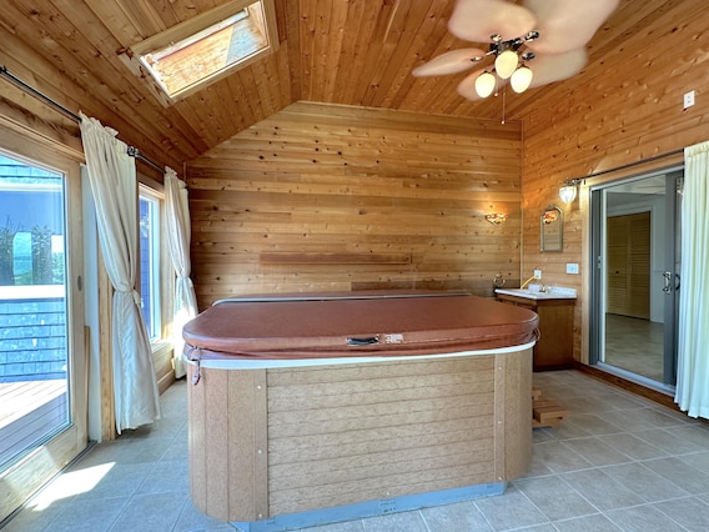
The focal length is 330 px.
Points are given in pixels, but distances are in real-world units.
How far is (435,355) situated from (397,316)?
367mm

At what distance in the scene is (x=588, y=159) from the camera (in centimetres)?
344

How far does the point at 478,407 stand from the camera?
1.60m

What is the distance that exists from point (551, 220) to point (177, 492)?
440 centimetres

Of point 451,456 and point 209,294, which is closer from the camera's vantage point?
point 451,456

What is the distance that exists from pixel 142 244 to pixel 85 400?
5.05 ft

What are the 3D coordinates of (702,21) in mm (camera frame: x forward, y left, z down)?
(2375, -2660, -1863)

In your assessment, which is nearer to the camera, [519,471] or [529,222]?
[519,471]

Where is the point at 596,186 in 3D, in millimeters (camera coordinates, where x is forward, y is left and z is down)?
(3392, -2598, -848)

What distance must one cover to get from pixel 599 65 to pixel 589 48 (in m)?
0.46

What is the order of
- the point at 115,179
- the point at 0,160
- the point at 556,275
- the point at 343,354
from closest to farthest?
the point at 343,354 < the point at 0,160 < the point at 115,179 < the point at 556,275

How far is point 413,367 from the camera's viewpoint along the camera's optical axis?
60.7 inches

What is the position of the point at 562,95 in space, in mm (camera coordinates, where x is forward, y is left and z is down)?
(3691, -2425, -1979)

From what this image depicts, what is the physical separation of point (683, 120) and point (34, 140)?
4496 millimetres

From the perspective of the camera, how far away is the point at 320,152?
409 centimetres

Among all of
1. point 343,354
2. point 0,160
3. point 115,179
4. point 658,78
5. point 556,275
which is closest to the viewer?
point 343,354

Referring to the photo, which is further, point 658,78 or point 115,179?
point 658,78

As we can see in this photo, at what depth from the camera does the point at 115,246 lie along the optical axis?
2.26 m

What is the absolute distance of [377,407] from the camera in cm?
152

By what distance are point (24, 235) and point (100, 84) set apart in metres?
1.03

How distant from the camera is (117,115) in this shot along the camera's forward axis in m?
2.47

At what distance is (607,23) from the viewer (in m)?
2.53

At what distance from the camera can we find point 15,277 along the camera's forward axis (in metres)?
1.86
